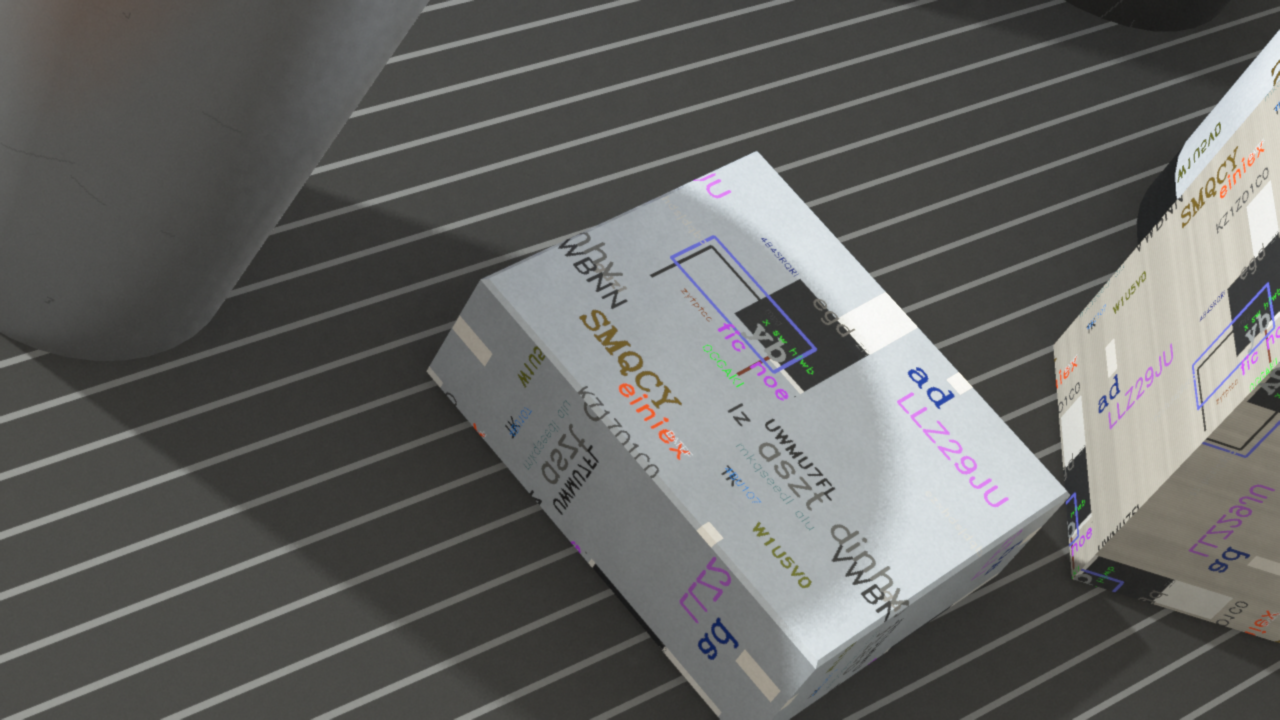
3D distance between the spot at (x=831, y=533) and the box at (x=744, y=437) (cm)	2.1
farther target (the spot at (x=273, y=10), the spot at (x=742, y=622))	spot at (x=742, y=622)
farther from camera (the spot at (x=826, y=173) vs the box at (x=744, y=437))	spot at (x=826, y=173)
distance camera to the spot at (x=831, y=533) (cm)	43.6
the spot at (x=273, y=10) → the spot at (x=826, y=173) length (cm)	19.0
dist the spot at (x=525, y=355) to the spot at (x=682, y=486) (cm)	3.4
